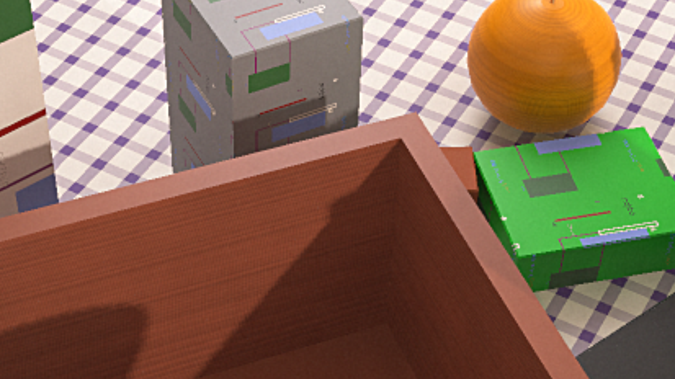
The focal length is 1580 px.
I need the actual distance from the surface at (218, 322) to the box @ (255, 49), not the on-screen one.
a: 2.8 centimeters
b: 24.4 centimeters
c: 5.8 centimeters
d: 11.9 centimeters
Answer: d
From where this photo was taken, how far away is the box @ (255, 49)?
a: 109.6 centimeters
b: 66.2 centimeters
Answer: b
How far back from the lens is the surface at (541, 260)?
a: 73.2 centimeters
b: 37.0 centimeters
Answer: a
